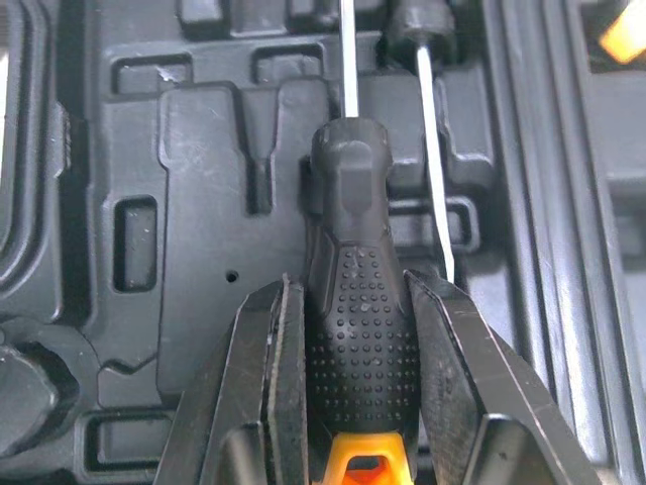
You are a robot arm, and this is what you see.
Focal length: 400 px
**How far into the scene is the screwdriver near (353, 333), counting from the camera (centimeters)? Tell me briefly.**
7.8 cm or so.

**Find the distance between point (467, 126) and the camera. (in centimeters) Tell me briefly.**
I'd say 11.3 cm.

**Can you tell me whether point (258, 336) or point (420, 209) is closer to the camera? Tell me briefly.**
Point (258, 336).

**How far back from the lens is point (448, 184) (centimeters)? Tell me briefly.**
It's roughly 11.5 cm from the lens.

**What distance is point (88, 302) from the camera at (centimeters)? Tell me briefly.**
About 11.5 cm.

